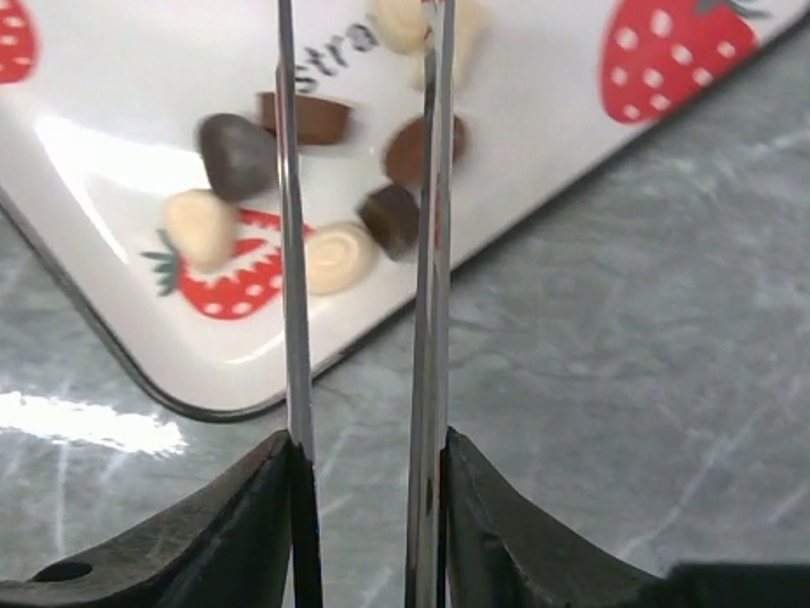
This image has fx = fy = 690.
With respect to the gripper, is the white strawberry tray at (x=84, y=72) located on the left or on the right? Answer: left
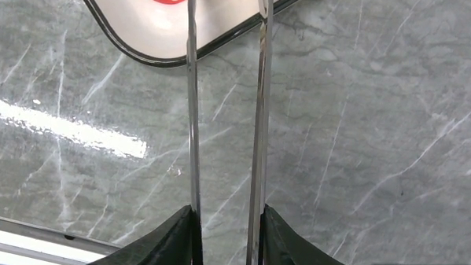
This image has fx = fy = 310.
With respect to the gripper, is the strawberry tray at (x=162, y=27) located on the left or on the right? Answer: left
